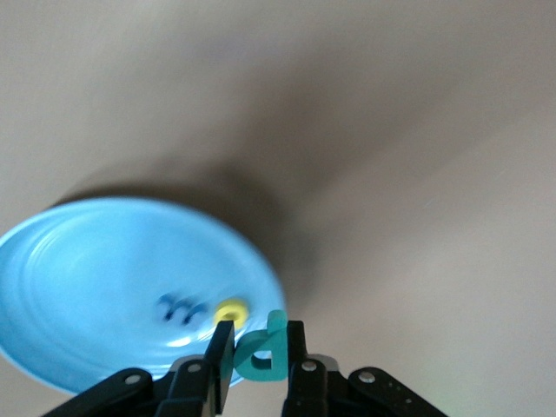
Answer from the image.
(1) How far into the scene is the blue plate at (78, 278), counting from the camera in millimetres?
Solution: It's roughly 231 mm from the lens.
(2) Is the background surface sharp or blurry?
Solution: Blurry
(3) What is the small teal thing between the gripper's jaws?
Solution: A teal piece with a hole
(4) Please tell me the depth of the point at (43, 387) as seen from the camera. In millimetres, please.
Solution: The camera is 291 mm from the point at (43, 387).
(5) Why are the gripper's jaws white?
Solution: They're not; they're black
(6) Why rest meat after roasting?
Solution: So it keeps its juices
